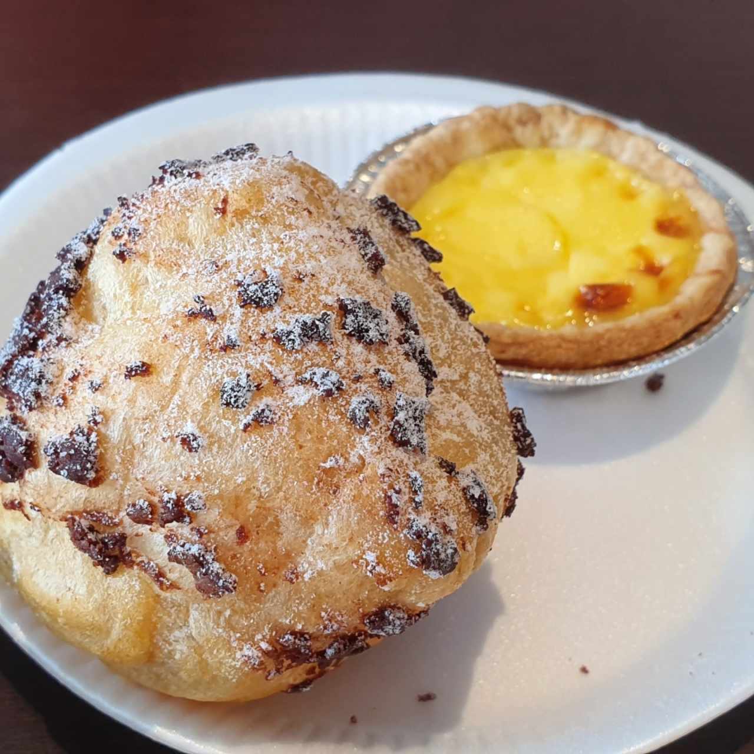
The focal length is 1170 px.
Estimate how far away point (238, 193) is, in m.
0.168
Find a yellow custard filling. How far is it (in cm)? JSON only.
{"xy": [557, 237], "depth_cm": 23.3}
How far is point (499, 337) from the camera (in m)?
0.216
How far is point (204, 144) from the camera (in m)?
0.255
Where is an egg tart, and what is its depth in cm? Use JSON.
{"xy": [562, 234], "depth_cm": 23.4}
